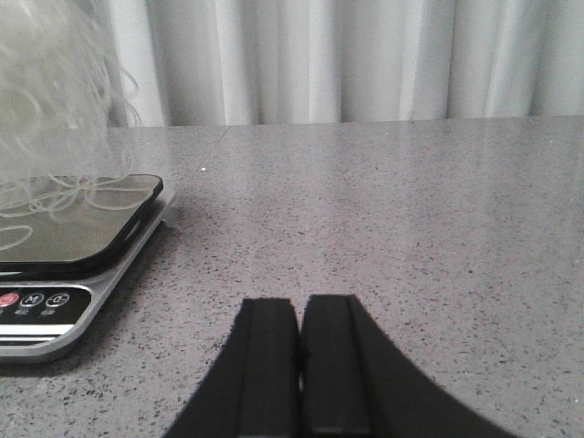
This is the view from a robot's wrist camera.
> the surface at [102, 419] further than 20 in from cam
(Y/N)
N.
> distance from camera to the surface at [26, 208] (inches)? Number only.
13.3
> What's the depth of the surface at [116, 317] in this frame (inches)? Number only.
10.8
> what is distance of the surface at [182, 354] to the camera
Report lengths in inches. Number only.
9.6
> what is distance of the surface at [379, 220] to the camera
Report lengths in inches. Number only.
15.0
